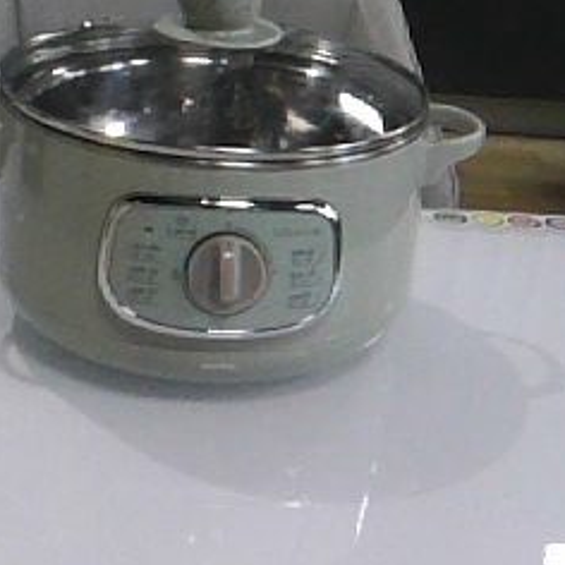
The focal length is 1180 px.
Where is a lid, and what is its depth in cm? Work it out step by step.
Position in the image: (211, 84)
Opposite edges: (1, 67), (398, 67)
Apparent size = 398 - 1 = 397 px
True size ≈ 22.4 cm
Distance = focal length * true size / apparent size = 1180 * 22.4 / 397 = 66.6 cm
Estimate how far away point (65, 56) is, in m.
0.66
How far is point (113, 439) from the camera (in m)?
0.60
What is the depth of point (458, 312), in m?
0.76
